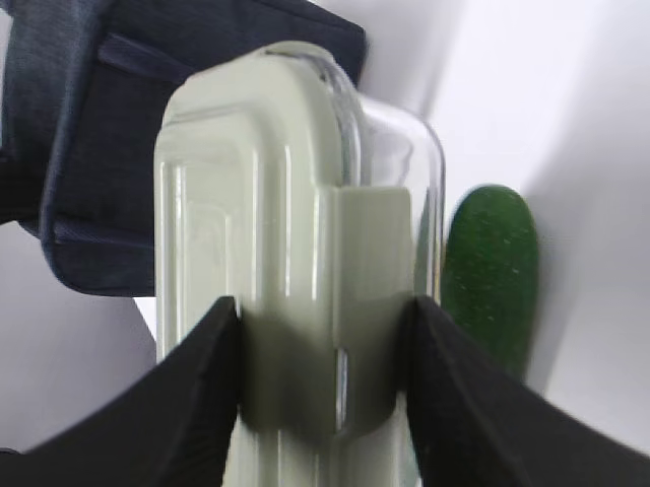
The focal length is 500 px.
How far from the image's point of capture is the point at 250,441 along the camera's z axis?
10.6cm

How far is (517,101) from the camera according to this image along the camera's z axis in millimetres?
249

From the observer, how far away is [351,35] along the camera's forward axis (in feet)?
1.204

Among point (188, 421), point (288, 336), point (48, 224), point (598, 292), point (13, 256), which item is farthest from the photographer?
point (13, 256)

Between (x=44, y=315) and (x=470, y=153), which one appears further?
(x=44, y=315)

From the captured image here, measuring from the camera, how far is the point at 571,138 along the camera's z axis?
0.726ft

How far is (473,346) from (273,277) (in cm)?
4.1

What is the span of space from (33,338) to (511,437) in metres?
0.895

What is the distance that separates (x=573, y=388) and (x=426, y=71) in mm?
194

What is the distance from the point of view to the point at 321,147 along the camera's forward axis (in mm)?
94

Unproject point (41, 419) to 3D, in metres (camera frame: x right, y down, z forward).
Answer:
(-0.481, 0.327, 0.843)

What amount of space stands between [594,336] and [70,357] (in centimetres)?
85.3

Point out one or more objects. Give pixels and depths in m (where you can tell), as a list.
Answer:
- box [275, 203]: 0.100 m
- bag [153, 122]

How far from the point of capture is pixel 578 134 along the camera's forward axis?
21.9 centimetres

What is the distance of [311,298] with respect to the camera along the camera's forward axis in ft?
0.313

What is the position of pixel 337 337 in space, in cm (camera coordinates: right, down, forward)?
(0.2, 2.1, 9.4)

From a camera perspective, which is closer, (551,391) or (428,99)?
(551,391)

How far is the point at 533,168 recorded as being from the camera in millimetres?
236
